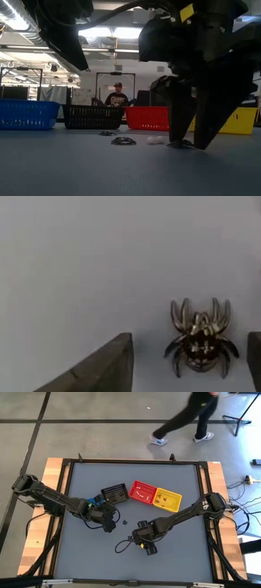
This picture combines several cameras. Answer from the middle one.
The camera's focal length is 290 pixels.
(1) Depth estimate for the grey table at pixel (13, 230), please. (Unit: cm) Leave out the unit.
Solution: 12.1
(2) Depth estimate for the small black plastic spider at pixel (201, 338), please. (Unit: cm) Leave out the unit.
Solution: 10.4
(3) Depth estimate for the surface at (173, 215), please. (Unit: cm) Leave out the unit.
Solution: 10.7
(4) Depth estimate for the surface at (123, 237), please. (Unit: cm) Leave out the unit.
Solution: 11.1
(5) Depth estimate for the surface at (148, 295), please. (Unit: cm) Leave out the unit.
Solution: 11.0
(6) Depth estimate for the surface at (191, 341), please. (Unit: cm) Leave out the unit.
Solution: 10.5
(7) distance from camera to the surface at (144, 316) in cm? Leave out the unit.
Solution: 11.0
